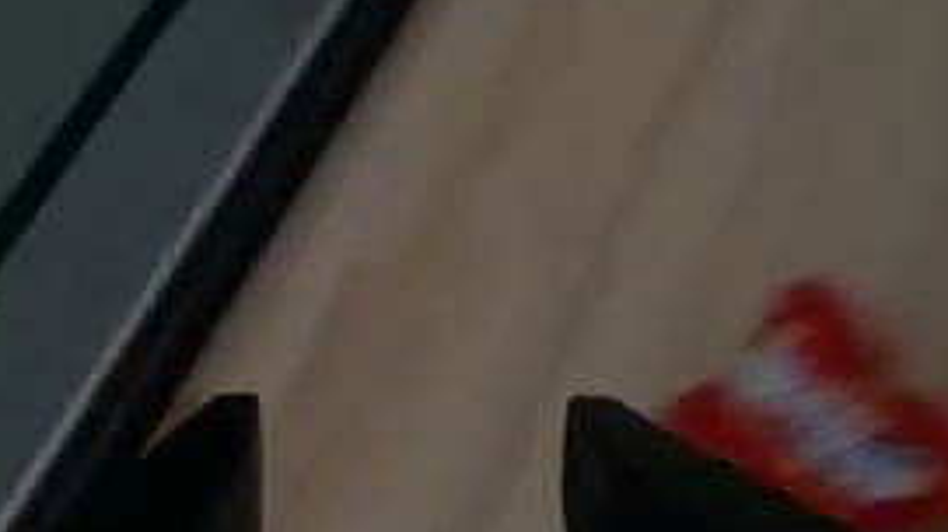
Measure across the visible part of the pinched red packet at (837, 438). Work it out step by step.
True span: about 6.7 cm
Edge pixels: (746, 351), (925, 522)
Span in pixels = sqrt((925 - 746)^2 + (522 - 351)^2) = 248 px
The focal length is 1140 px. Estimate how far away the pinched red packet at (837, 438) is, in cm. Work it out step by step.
Depth = focal length * true span / span in pixels = 1140 * 6.7 / 248 = 30.8 cm
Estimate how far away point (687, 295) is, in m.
0.38
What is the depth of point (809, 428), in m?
0.33
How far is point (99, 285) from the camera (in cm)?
164.5
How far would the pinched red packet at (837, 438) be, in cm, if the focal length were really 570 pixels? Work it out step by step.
Depth = focal length * true span / span in pixels = 570 * 6.7 / 248 = 15.4 cm
